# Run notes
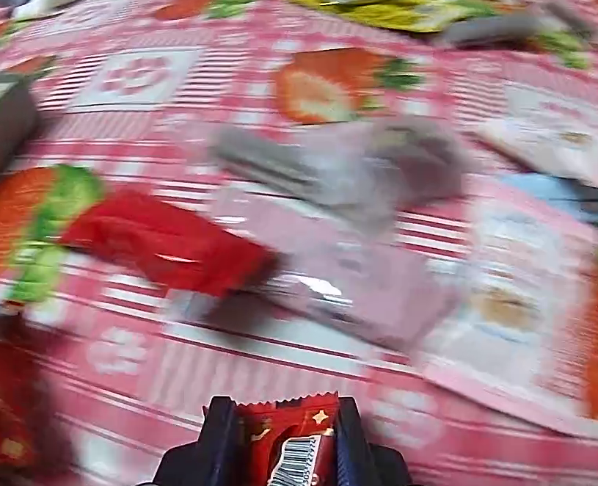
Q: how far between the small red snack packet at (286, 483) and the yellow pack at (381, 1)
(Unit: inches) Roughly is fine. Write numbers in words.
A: twelve inches
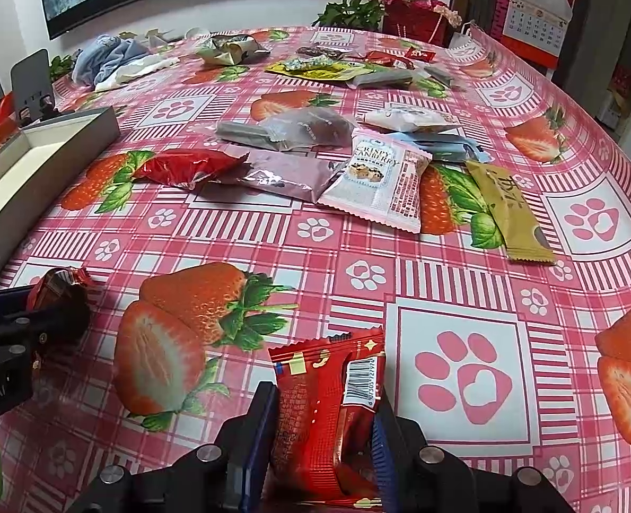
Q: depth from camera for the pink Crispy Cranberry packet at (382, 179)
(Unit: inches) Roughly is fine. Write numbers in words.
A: seven inches
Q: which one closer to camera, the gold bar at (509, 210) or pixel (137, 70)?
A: the gold bar at (509, 210)
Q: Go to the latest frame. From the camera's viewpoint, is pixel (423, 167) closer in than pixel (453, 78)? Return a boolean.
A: true
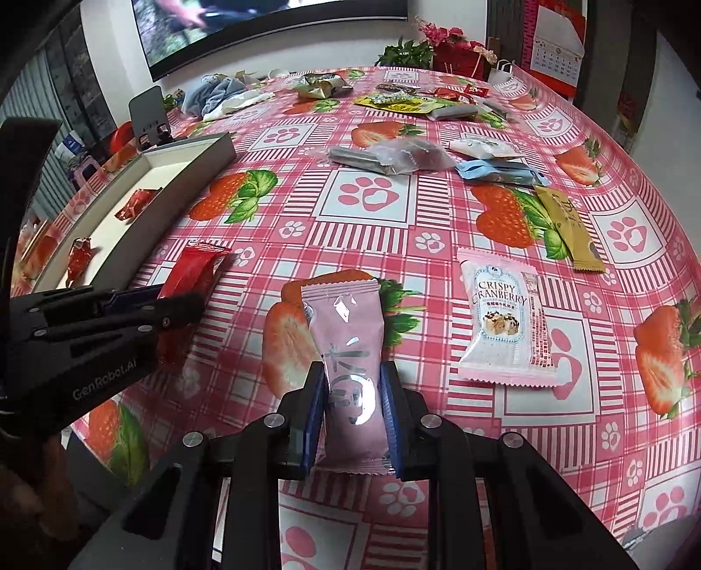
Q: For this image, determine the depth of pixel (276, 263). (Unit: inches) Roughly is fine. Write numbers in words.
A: seven inches
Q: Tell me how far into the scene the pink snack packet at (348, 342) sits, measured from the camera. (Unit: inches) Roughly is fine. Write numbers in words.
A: five inches
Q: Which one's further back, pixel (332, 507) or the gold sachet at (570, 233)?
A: the gold sachet at (570, 233)
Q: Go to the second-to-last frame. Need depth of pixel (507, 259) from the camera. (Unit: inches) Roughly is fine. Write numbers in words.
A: seven inches
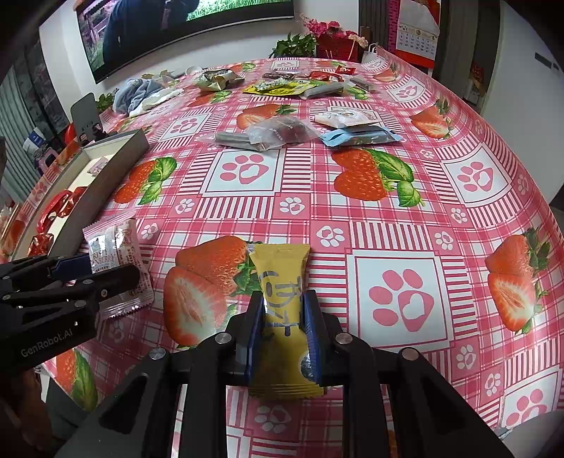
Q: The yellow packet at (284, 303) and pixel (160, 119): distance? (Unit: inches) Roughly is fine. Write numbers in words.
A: sixteen inches
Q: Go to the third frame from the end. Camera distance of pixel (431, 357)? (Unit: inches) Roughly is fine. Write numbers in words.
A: five inches
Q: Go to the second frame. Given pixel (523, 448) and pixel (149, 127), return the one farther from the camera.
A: pixel (149, 127)
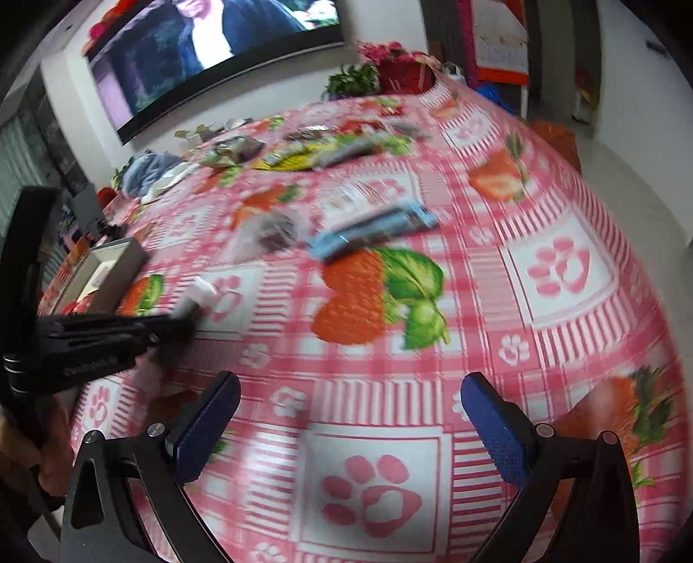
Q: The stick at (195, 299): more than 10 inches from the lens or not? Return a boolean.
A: false
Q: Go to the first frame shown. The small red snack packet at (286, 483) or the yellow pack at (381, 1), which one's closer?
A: the small red snack packet
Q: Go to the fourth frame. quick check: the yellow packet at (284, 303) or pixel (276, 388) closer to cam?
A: pixel (276, 388)
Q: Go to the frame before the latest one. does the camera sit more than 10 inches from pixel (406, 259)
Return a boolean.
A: false
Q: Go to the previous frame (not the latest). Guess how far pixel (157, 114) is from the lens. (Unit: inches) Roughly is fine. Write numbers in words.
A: thirteen inches
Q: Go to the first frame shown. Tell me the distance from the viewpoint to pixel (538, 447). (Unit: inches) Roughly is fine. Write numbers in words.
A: five inches
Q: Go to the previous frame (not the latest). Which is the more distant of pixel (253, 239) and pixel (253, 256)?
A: pixel (253, 239)
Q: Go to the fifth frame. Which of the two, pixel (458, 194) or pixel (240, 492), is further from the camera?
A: pixel (458, 194)
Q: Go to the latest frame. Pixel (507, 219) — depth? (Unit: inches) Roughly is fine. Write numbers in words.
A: seven inches
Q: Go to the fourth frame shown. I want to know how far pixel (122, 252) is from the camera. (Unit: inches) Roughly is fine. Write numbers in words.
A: five inches
